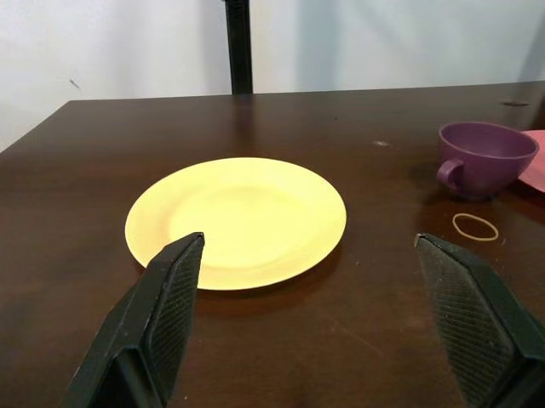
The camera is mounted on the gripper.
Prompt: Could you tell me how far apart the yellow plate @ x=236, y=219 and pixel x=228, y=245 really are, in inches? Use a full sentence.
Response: A straight line from the yellow plate @ x=236, y=219 to pixel x=228, y=245 would be 1.3 inches long.

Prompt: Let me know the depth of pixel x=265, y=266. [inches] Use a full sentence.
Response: The depth of pixel x=265, y=266 is 10.9 inches.

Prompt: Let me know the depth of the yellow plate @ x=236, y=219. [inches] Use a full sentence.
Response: The distance between the lens and the yellow plate @ x=236, y=219 is 12.9 inches.

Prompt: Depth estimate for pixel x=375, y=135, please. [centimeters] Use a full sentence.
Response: Looking through the camera, pixel x=375, y=135 is about 48.8 centimeters away.

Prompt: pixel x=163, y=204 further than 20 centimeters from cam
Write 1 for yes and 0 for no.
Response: 1

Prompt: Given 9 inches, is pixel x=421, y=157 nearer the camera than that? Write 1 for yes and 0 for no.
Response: 0

